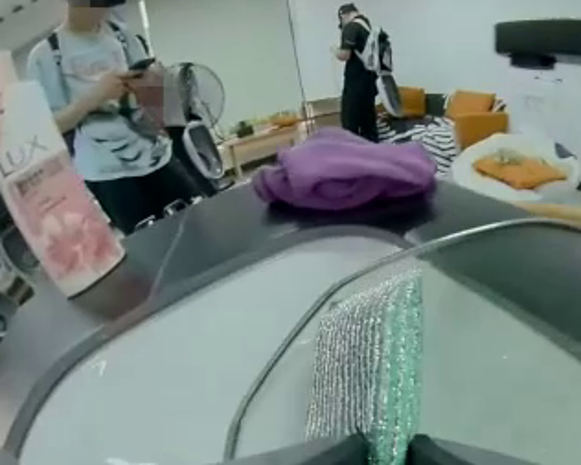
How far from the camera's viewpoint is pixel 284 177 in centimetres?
24.6

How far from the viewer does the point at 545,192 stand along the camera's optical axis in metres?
1.217

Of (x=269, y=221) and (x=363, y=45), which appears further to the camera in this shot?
(x=363, y=45)

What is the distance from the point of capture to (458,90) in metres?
2.547

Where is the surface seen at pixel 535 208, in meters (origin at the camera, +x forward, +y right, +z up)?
(0.305, 0.342, 0.056)

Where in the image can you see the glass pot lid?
(578,372)

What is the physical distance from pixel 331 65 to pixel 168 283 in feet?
14.336

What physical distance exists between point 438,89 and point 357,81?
1030mm

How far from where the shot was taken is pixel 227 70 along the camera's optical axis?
3722 mm

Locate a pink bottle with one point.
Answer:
(35, 188)

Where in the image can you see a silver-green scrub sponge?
(366, 361)

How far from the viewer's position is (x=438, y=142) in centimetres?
231.5

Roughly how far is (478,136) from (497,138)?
347 mm

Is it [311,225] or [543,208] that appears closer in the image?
[311,225]

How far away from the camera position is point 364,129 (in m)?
2.933

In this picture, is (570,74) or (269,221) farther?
(570,74)

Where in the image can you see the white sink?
(157,390)

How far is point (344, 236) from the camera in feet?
0.696

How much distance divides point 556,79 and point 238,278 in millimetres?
2511

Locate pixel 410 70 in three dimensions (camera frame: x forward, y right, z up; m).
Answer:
(3.186, 1.321, 2.099)

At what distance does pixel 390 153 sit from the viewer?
21.5 centimetres
